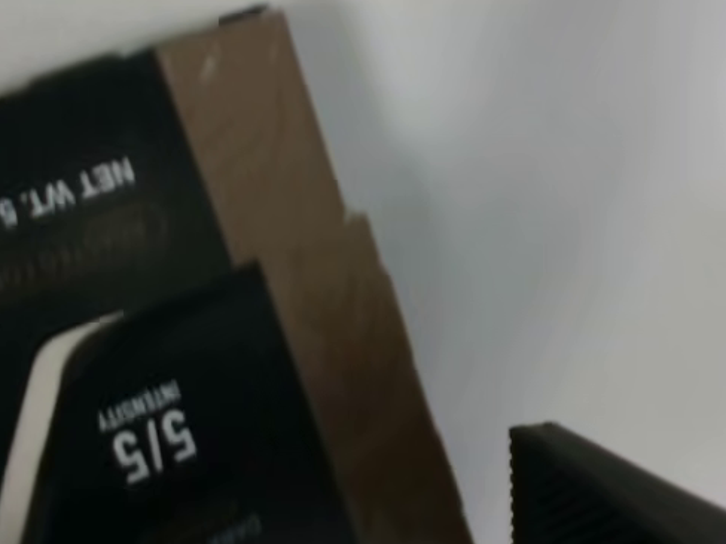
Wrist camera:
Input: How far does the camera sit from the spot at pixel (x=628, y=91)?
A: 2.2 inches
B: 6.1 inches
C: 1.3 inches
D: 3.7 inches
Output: B: 6.1 inches
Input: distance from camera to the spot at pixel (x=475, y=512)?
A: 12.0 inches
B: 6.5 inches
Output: B: 6.5 inches
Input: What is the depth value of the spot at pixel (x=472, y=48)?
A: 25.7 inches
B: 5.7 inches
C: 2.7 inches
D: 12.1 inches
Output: B: 5.7 inches
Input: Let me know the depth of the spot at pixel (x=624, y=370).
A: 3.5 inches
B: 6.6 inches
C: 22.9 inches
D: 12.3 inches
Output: B: 6.6 inches
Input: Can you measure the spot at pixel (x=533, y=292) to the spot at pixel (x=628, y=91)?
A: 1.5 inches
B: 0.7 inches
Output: A: 1.5 inches
